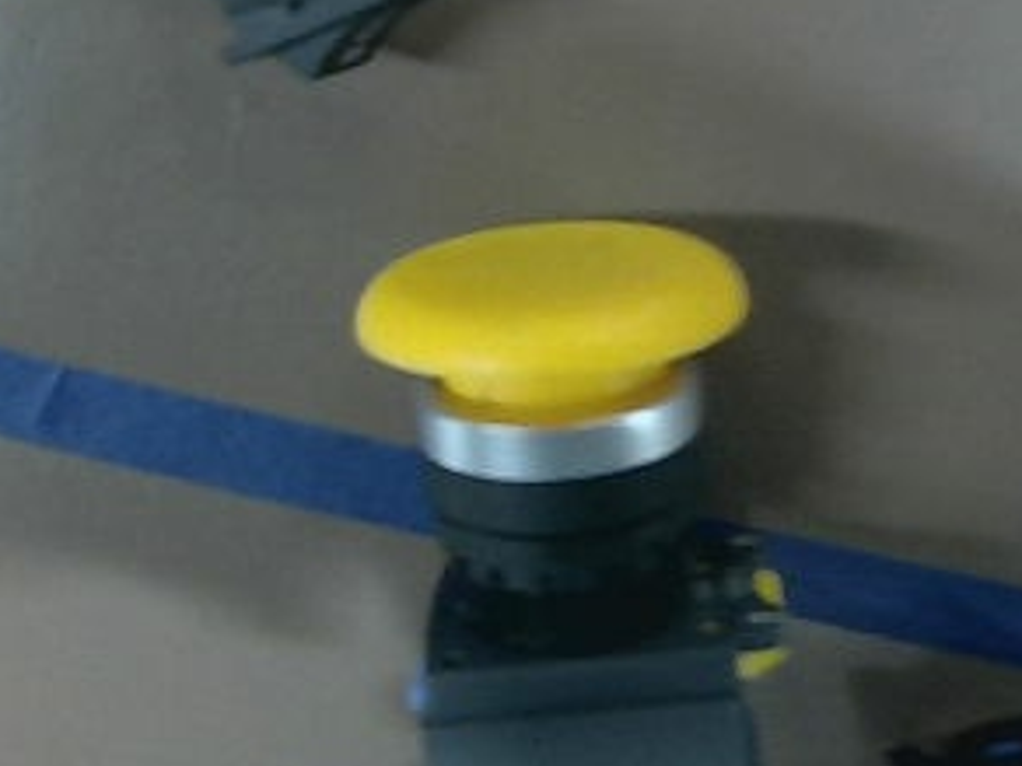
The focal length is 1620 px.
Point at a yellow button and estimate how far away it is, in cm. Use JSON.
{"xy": [544, 323], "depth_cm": 15.5}
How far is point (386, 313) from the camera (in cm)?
16.0
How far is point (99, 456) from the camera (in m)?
0.18
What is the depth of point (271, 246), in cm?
18.2
